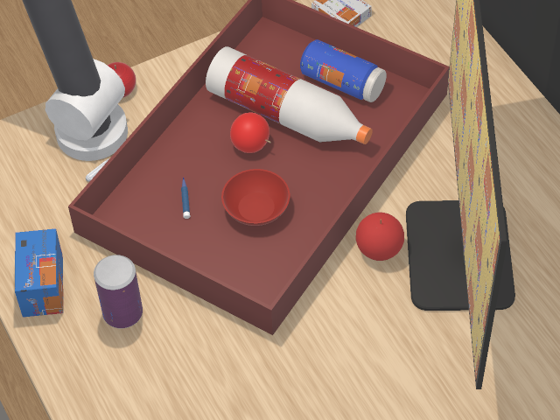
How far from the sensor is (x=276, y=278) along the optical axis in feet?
7.83

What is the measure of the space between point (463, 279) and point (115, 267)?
1.875 feet

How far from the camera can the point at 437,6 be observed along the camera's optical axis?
2.76 meters

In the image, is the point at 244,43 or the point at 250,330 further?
the point at 244,43

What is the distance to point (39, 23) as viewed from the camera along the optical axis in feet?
7.66

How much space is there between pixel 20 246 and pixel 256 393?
45.8 cm

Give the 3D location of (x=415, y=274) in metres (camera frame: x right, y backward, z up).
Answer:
(0.223, -2.378, -0.106)

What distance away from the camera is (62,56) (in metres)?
2.39

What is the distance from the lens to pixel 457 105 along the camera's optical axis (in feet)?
7.76

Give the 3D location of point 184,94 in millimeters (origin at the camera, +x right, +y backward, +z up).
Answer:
(-173, -2594, 207)

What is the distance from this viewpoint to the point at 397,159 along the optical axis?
2524 millimetres

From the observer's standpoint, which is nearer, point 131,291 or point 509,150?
point 131,291

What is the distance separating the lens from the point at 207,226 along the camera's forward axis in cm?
245.6

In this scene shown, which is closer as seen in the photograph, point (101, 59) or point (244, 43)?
point (244, 43)

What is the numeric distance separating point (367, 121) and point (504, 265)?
38.9 centimetres

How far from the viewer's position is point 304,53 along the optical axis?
2.61m

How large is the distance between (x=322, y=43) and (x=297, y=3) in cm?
10.7
